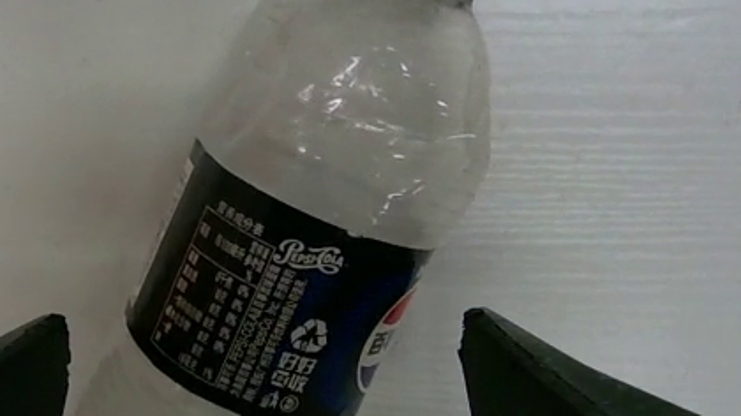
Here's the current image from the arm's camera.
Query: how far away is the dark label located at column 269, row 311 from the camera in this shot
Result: 12.9 cm.
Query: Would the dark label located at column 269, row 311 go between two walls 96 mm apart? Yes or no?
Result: Yes.
